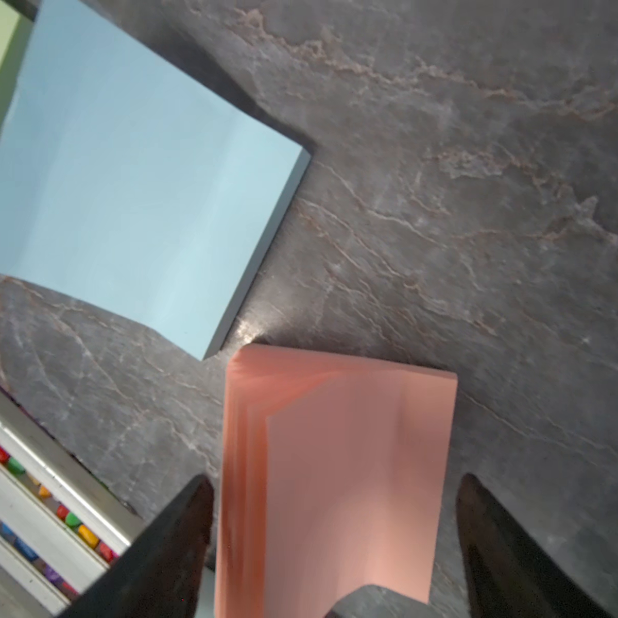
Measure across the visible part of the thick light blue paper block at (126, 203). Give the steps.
True size ≈ 7.9 cm
Edge pixels: (87, 301), (180, 71)
Size in pixels = √((180 - 87)² + (301 - 71)²) = 248 px
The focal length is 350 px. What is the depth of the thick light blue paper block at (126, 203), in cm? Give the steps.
Depth = focal length × true size / size in pixels = 350 × 7.9 / 248 = 11.1 cm
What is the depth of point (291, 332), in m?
0.130
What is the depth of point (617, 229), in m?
0.112
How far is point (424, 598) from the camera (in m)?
0.123
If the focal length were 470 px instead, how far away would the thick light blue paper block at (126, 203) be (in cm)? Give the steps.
Depth = focal length × true size / size in pixels = 470 × 7.9 / 248 = 15.0 cm
